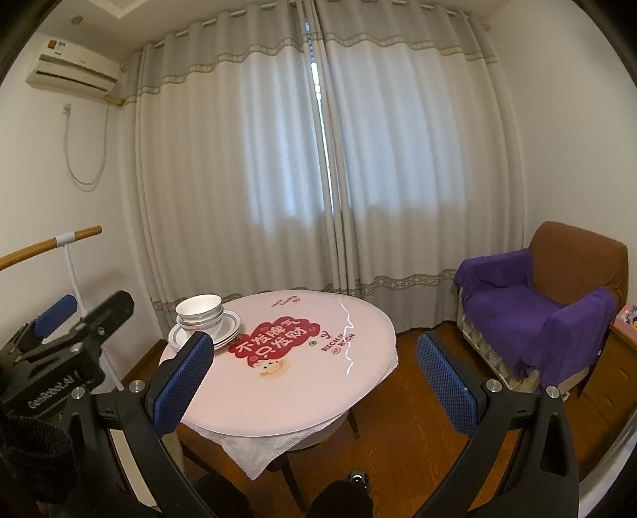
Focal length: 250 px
Euclidean the pink tablecloth at pixel [319, 395]–the plates at pixel [227, 329] - 32.0 centimeters
the pink tablecloth at pixel [319, 395] camera range - 37.0 centimeters
the bowls at pixel [199, 313] observed depth - 52.9 centimeters
farther from lens, pixel [450, 87] or the plates at pixel [227, 329] - Pixel [450, 87]
farther of pixel [142, 284] and pixel [239, 328] - Pixel [142, 284]
